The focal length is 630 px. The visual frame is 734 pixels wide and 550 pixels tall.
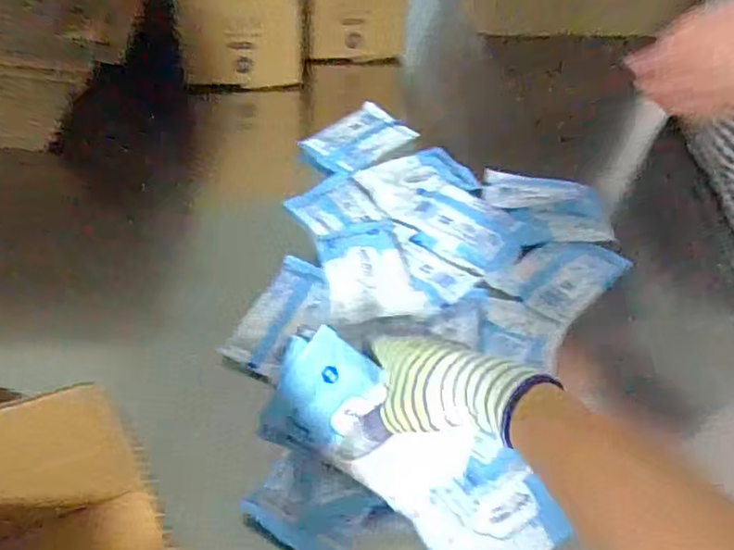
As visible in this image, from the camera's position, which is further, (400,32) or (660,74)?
(400,32)

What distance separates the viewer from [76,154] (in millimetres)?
797

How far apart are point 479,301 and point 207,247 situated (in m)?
0.474

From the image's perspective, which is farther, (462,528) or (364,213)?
(364,213)

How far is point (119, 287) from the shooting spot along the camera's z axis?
0.877m

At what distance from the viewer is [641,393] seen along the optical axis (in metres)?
0.869

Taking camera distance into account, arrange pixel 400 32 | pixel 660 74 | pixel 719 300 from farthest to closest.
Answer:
pixel 400 32 → pixel 719 300 → pixel 660 74

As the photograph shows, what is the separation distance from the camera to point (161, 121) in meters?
0.859

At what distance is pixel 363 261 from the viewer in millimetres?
638

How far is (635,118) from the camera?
3.784 feet

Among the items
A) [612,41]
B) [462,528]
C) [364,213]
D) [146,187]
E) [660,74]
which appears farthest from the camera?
[612,41]

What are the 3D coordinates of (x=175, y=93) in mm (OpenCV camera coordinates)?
(-262, -249, 855)

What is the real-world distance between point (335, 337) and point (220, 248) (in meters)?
0.550

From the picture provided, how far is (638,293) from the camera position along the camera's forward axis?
0.902 meters

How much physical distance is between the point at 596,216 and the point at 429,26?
2.017 ft

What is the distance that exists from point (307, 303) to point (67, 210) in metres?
0.396

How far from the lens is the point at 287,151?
0.953 meters

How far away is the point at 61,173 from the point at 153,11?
0.237 meters

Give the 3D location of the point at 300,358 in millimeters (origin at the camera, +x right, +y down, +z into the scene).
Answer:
(-48, 60, 450)

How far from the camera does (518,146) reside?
1231 mm

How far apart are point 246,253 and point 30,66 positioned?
379 millimetres

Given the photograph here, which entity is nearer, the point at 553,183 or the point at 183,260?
the point at 553,183

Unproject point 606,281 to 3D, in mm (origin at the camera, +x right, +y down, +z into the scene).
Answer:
(262, 8, 684)
